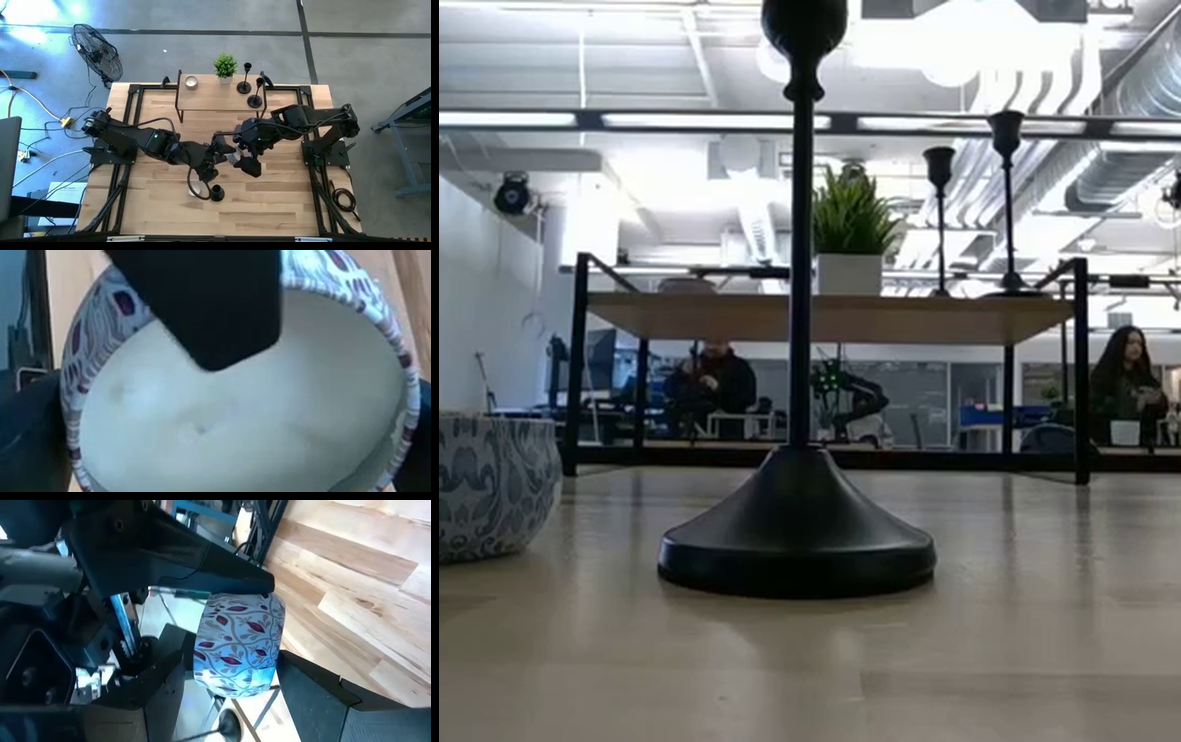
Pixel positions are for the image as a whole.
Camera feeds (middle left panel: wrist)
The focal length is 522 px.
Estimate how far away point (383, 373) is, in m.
0.09
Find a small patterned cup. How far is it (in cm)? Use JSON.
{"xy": [242, 430], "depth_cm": 9.8}
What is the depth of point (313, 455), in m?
0.10
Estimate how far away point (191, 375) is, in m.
0.09
